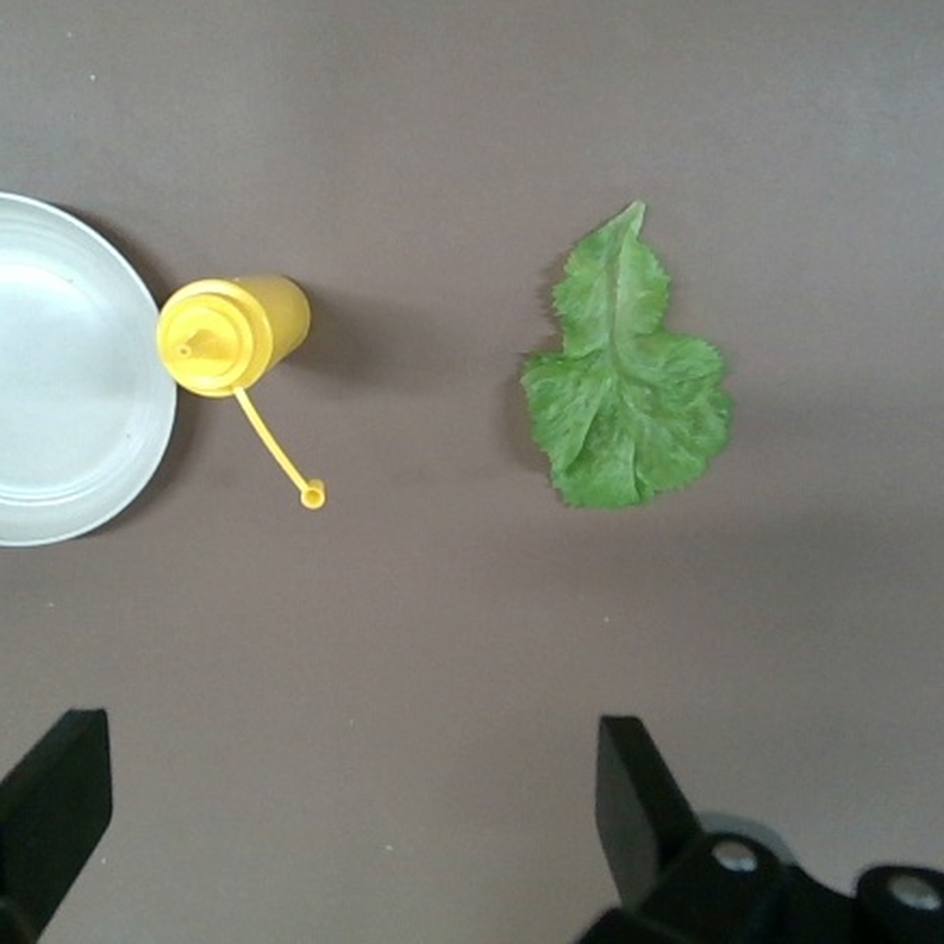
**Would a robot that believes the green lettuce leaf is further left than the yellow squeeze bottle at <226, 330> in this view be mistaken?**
yes

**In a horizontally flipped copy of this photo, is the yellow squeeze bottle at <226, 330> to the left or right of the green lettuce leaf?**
right

